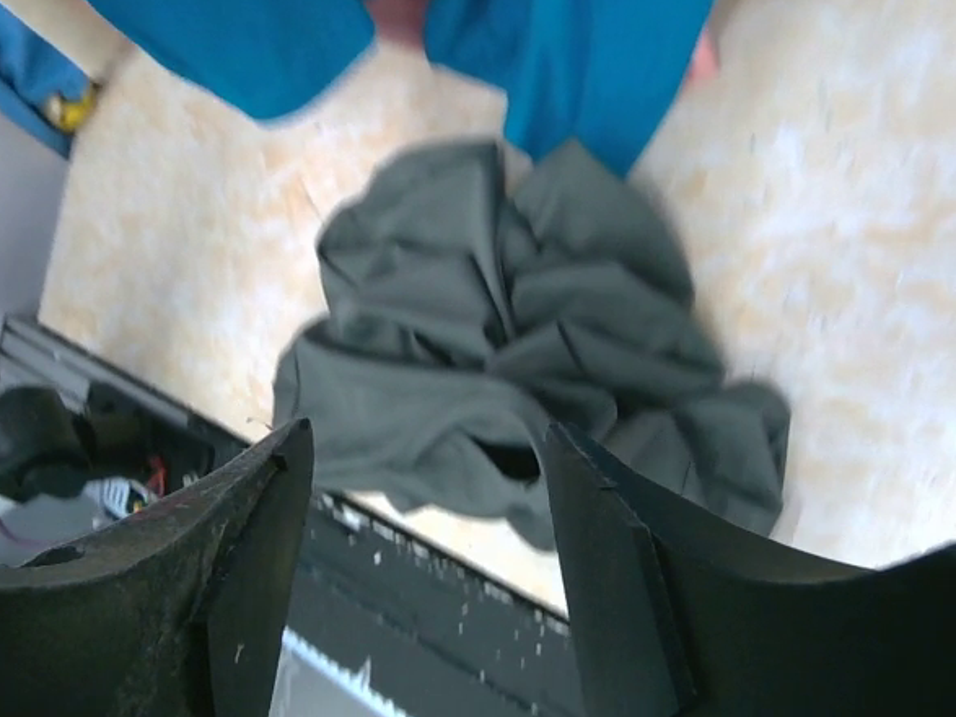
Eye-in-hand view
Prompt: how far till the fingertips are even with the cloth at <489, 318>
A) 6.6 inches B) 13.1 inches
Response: A

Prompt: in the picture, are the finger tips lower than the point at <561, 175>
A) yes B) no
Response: A

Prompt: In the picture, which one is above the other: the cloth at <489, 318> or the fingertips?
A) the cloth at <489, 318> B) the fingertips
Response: A

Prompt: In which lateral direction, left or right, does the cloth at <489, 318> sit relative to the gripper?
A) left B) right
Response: B

